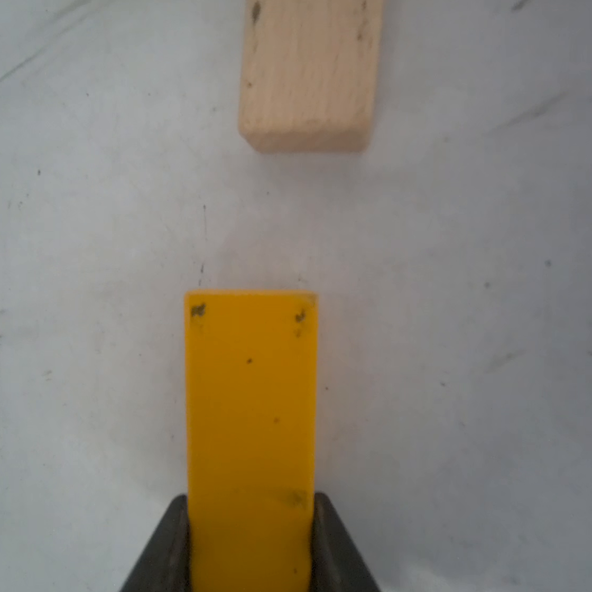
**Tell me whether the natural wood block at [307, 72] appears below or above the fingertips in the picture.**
above

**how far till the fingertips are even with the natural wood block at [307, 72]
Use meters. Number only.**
0.023

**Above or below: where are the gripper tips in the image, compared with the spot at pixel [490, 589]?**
above

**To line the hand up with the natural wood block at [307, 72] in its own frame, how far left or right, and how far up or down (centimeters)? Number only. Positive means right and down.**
1.1, -9.6

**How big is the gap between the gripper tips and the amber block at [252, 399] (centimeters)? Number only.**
3.6

